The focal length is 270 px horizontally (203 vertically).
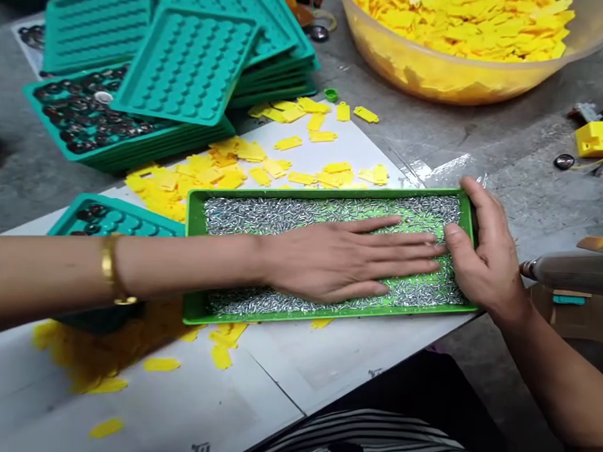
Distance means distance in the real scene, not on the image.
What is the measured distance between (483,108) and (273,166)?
246 millimetres

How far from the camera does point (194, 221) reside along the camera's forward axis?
10.77 inches

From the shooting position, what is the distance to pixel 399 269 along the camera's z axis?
0.22 meters

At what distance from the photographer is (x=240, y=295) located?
26.6cm

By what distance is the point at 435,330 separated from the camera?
0.751 feet

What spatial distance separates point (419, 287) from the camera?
0.23m

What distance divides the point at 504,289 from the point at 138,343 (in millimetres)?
323

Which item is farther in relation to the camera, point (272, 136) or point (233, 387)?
point (272, 136)

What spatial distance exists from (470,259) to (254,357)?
0.760ft

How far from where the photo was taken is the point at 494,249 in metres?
0.17

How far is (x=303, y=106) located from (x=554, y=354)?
15.44 inches

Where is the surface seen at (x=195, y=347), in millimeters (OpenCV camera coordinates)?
(-92, 150, 282)

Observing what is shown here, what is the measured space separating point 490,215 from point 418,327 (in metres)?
0.16

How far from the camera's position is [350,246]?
0.23 metres

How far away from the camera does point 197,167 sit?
312mm

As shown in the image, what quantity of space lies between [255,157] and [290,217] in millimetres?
94

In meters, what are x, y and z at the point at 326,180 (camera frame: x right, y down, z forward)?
(0.029, -0.063, 0.289)

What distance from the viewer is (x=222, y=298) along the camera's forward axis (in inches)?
10.55

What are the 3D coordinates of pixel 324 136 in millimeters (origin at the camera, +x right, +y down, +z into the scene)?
(28, -124, 299)
